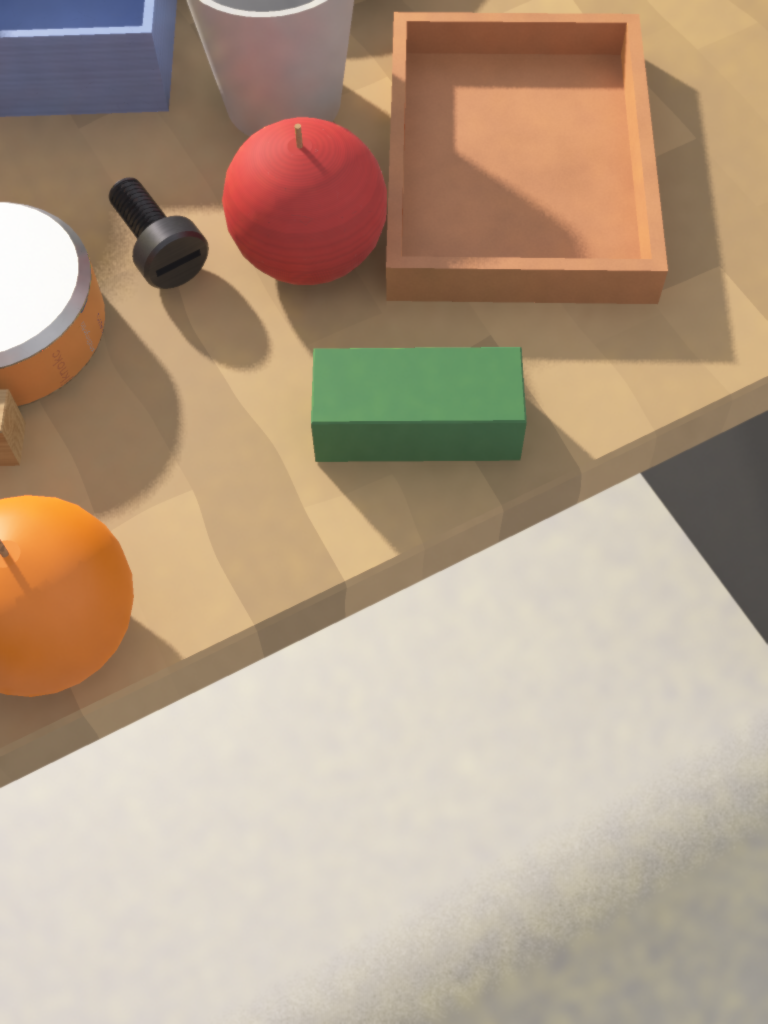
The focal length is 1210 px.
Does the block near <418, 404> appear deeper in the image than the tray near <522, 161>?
Nope.

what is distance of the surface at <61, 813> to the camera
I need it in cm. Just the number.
117.2

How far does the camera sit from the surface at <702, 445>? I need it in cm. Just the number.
118.9

